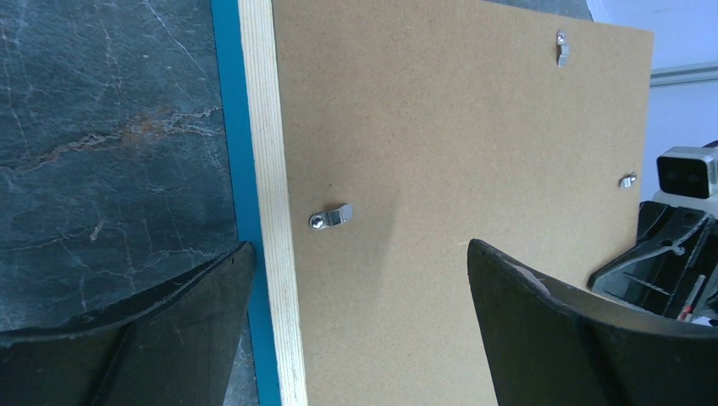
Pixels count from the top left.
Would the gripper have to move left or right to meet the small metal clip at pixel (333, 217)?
left
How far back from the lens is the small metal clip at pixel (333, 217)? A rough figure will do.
17 cm
